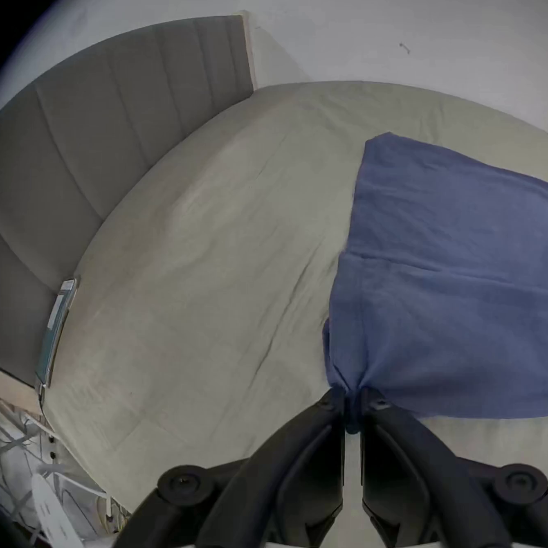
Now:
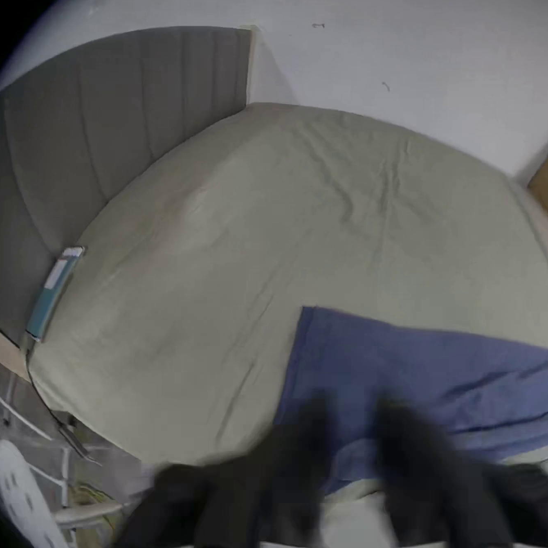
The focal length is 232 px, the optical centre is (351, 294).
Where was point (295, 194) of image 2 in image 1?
[307, 171]
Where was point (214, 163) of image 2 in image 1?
[212, 154]
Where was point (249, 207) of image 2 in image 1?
[248, 196]
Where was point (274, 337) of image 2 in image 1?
[276, 387]
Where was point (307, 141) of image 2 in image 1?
[322, 112]
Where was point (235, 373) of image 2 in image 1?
[226, 439]
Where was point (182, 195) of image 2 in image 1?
[173, 196]
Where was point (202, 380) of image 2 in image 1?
[188, 444]
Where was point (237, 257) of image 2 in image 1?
[228, 266]
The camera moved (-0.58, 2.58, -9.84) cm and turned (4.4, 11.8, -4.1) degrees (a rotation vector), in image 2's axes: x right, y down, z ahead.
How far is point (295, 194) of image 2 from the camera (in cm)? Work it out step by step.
In image 1: (307, 171)
Lens distortion: too large to triangulate
Depth ≈ 36.3 cm
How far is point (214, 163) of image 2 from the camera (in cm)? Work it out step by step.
In image 1: (212, 154)
Lens distortion: too large to triangulate
Depth ≈ 37.7 cm
